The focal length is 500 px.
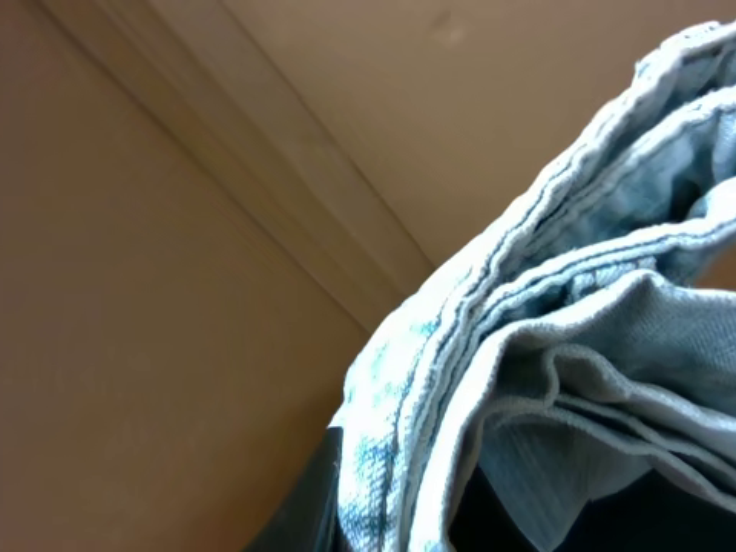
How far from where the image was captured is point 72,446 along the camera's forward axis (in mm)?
388

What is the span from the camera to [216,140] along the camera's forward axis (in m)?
0.421

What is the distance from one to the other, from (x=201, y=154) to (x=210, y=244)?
7.6 centimetres

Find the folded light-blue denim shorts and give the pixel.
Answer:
[578, 307]

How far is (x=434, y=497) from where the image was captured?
0.067 meters

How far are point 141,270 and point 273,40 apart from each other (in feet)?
0.682

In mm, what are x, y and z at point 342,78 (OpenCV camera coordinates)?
(-18, -142, 360)

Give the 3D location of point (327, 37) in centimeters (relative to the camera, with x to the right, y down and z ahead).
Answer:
(-2.7, -15.9, 33.4)

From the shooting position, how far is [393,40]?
302 mm

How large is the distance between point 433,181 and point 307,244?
14.1 centimetres

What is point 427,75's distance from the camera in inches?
12.19

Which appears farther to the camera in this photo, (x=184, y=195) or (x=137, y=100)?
(x=184, y=195)

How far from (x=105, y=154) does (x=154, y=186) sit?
0.041 metres

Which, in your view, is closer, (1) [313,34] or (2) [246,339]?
(1) [313,34]

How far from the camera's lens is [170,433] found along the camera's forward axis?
0.429 metres

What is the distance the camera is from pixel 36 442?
0.374m

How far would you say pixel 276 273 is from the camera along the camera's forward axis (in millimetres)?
468

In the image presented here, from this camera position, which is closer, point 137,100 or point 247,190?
point 137,100
